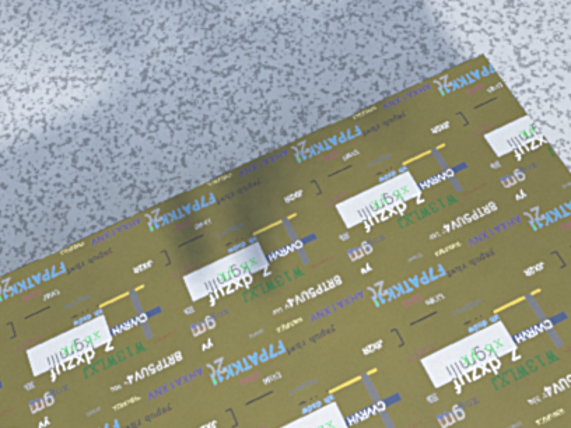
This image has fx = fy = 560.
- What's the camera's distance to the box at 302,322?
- ~6.9 inches
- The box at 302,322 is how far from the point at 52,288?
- ~3.3 inches
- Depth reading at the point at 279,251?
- ~7.2 inches
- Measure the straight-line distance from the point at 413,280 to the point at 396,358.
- ~1.0 inches
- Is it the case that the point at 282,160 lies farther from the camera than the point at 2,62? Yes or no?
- no
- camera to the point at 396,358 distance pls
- ~6.6 inches
